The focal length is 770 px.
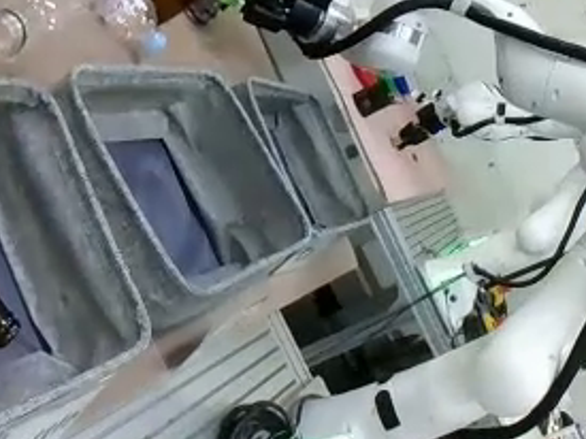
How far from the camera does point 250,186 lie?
873mm

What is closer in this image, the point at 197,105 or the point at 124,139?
the point at 124,139

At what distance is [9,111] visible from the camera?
22.90 inches

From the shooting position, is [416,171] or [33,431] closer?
[33,431]

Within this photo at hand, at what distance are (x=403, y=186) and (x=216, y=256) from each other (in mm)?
1507

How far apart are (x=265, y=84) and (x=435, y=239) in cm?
169.3

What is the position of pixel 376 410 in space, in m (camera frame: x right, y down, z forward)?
(0.113, 0.269, 1.063)

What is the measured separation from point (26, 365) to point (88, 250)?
0.099 metres

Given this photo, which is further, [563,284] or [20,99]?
[563,284]

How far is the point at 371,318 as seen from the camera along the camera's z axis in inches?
88.16

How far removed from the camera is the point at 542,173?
3475 millimetres

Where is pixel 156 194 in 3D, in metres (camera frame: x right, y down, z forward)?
(-0.146, -0.026, 0.815)

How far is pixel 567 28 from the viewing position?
3.365 meters

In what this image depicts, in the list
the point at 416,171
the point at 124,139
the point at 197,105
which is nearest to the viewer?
the point at 124,139

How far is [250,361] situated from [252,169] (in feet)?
1.227

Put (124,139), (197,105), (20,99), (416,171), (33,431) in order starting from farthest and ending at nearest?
(416,171), (197,105), (124,139), (20,99), (33,431)

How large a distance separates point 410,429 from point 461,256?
1.193 metres

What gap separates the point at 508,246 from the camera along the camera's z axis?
6.965 feet

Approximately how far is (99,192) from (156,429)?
0.370 meters

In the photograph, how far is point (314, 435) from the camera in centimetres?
108.9

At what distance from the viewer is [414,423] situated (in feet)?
3.432

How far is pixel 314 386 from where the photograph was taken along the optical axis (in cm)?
124.6

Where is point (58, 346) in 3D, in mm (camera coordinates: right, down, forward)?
(-184, 95, 578)
